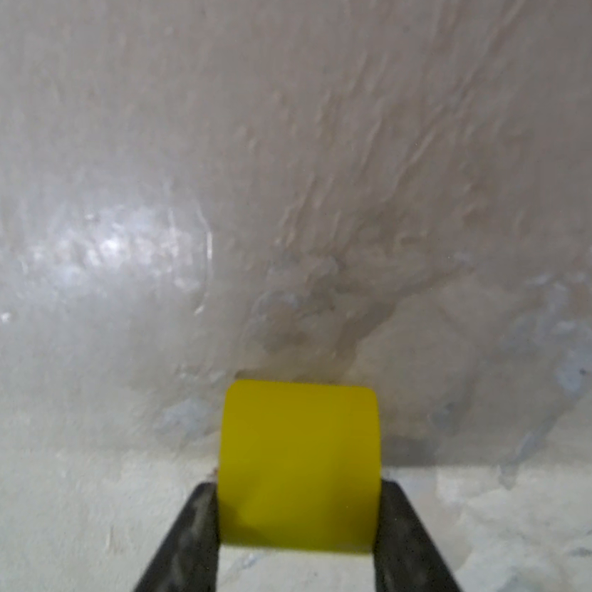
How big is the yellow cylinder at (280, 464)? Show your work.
Real size ~ 2.9 cm
Endpoints: (219, 461), (379, 471)
Size in the image = sqrt((379 - 219)**2 + (471 - 461)**2) = 160 px
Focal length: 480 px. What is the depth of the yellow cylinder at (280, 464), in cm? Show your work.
Distance from the camera = focal length * real size / size in the image = 480 * 2.9 / 160 = 8.7 cm
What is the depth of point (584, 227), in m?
0.082
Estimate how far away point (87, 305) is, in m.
0.092
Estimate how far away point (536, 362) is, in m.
0.094
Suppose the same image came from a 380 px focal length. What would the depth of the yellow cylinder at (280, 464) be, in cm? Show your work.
Distance from the camera = focal length * real size / size in the image = 380 * 2.9 / 160 = 6.9 cm
